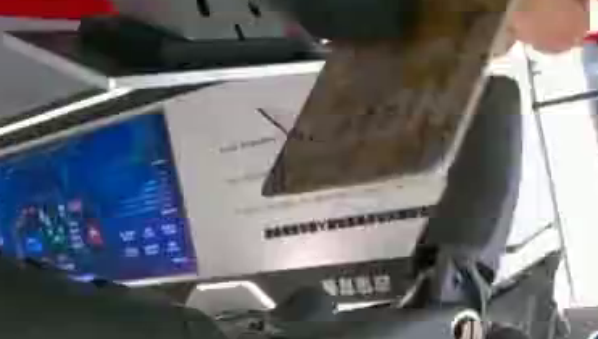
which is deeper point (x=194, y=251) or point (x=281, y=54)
Point (x=194, y=251) is deeper.
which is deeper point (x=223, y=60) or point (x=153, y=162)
Point (x=153, y=162) is deeper.
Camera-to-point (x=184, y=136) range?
About 5.95 m.
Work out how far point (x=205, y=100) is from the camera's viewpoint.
Around 5.82 m.
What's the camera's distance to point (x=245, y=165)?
It's 5.70 m away.
